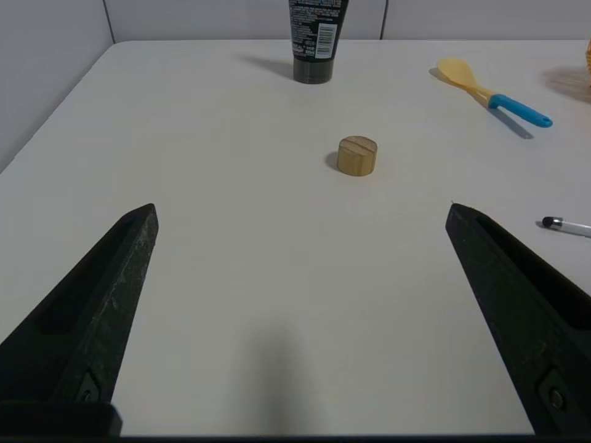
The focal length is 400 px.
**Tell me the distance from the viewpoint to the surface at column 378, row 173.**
Approx. 346 millimetres.

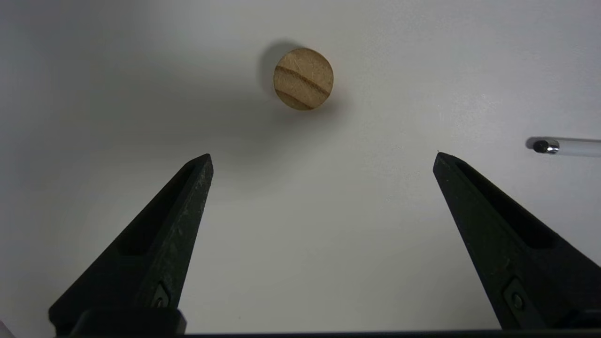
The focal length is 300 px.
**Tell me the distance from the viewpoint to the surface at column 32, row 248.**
Approx. 241 millimetres.

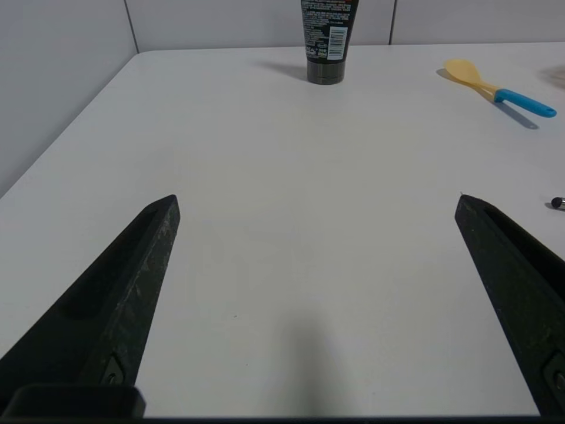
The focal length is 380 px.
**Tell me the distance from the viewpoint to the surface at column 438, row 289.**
Approx. 228 millimetres.

